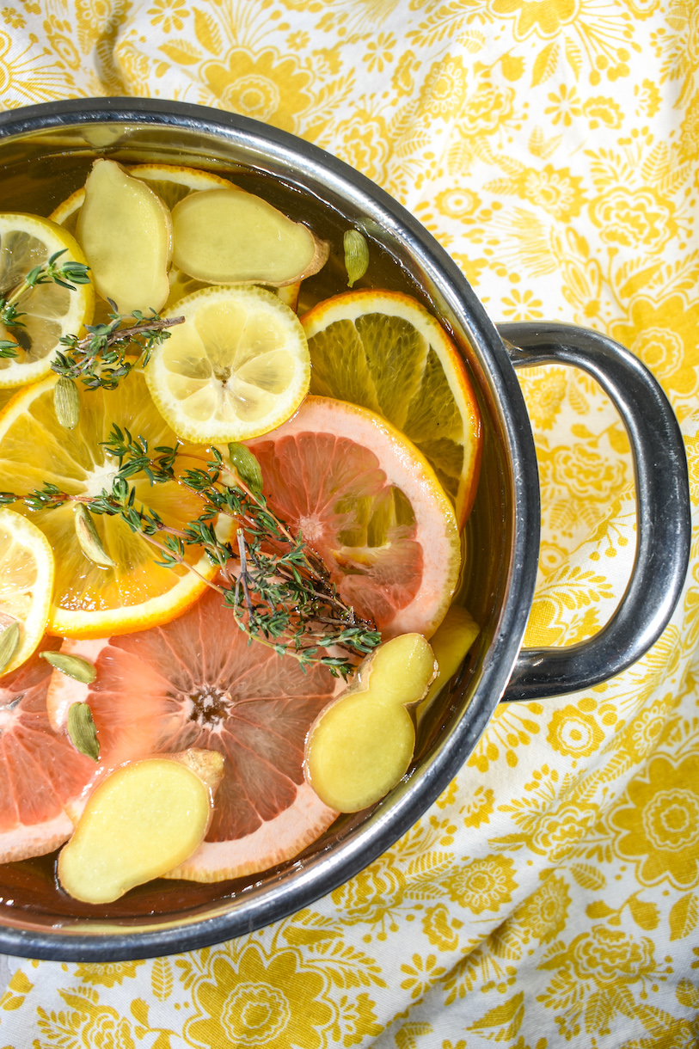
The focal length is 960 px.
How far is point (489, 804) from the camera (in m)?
0.347
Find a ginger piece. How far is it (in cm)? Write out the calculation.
Position in the image: (370, 726)
Opposite edges: (328, 804), (419, 634)
Apparent size = √((419 − 328)² + (804 − 634)²) = 193 px
Real size ≈ 5.7 cm
Depth = focal length × real size / apparent size = 960 × 5.7 / 193 = 28.4 cm
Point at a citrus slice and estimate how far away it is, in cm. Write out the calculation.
Position in the image: (210, 714)
Opposite edges: (119, 637), (317, 836)
Apparent size = √((317 − 119)² + (836 − 637)²) = 281 px
Real size ≈ 8.7 cm
Depth = focal length × real size / apparent size = 960 × 8.7 / 281 = 29.7 cm
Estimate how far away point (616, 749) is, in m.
0.358
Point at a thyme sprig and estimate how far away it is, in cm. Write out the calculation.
Position in the image: (113, 347)
Opposite edges: (58, 373), (183, 317)
Apparent size = √((183 − 58)² + (373 − 317)²) = 137 px
Real size ≈ 3.9 cm
Depth = focal length × real size / apparent size = 960 × 3.9 / 137 = 27.3 cm
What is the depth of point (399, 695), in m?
0.282
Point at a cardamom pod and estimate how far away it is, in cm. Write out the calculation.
Position in the image: (90, 538)
Opposite edges: (76, 506), (104, 567)
Apparent size = √((104 − 76)² + (567 − 506)²) = 67 px
Real size ≈ 2.0 cm
Depth = focal length × real size / apparent size = 960 × 2.0 / 67 = 28.7 cm
